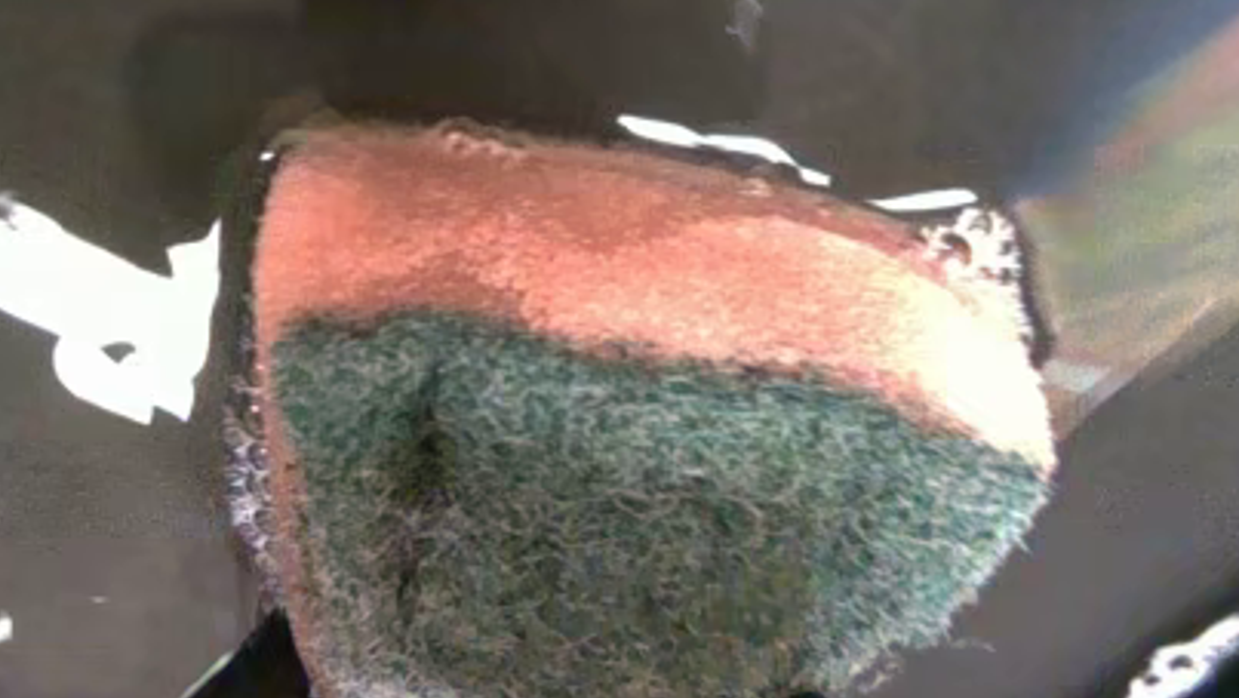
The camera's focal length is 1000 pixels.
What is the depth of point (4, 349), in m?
0.08
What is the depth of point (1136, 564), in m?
0.09
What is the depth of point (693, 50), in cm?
6.9
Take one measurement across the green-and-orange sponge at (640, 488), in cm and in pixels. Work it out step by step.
True size ~ 6.2 cm
Edge pixels: (238, 488), (1046, 488)
Apparent size = 1046 - 238 = 808 px
